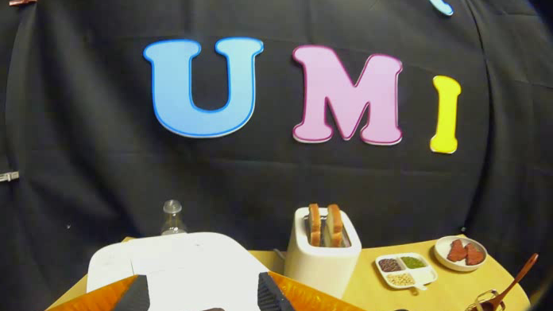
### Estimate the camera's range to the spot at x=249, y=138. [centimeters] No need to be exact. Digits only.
66

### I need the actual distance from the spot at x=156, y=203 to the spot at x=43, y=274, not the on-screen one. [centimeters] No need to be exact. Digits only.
60

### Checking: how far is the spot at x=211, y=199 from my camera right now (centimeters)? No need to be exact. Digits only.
68

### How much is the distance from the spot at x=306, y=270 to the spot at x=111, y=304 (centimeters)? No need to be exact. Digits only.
40

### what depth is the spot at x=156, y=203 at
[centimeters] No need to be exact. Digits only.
65

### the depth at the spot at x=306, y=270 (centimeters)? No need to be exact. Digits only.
43

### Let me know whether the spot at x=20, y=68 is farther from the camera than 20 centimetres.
Yep.

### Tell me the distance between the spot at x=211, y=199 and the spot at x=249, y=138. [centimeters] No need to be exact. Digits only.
22

